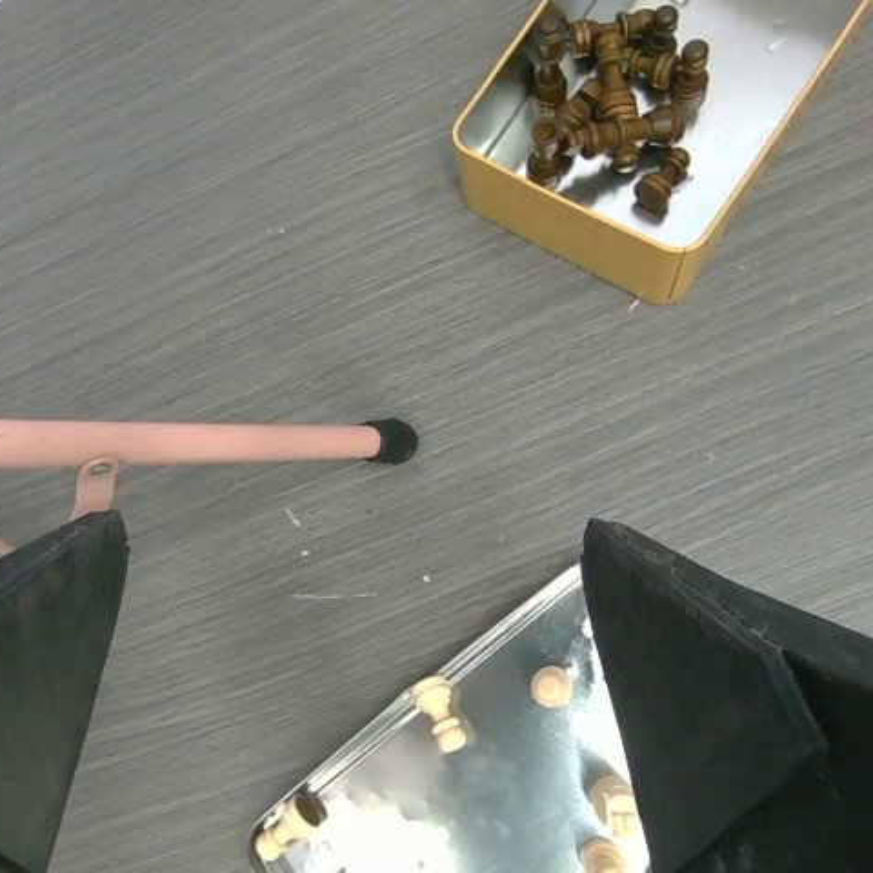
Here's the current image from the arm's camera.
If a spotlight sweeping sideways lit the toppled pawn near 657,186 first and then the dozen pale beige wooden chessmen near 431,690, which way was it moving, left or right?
left
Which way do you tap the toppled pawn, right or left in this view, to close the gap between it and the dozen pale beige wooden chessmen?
left
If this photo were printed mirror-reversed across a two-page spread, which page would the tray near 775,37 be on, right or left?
left
